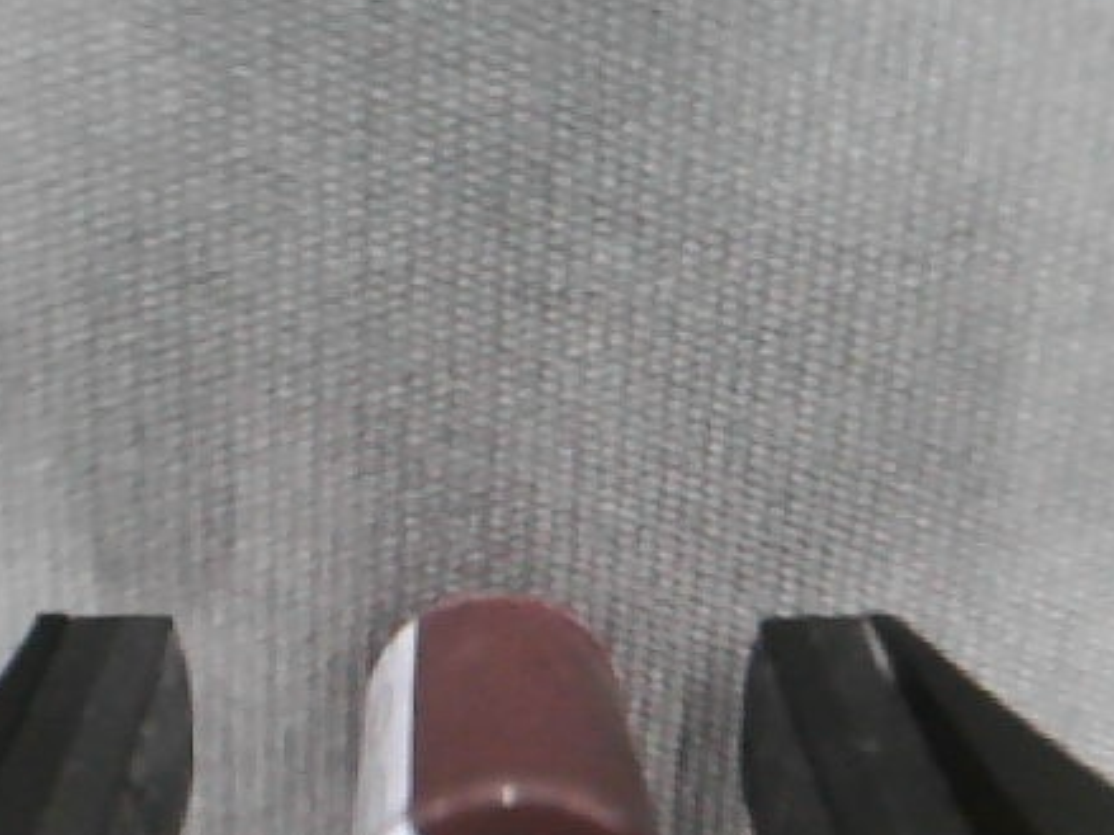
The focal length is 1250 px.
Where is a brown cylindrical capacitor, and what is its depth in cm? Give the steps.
Pixel: (516, 785)
Opposite edges: (356, 805), (650, 805)
Span in pixels = 650 - 356 = 294 px
Actual span ≈ 2.7 cm
Distance from the camera = focal length × actual span / span in pixels = 1250 × 2.7 / 294 = 11.5 cm
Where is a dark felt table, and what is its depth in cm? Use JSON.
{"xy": [470, 176], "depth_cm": 12.8}
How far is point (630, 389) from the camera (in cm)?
13.4
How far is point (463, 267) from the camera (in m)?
0.130
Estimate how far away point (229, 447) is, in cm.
13.4
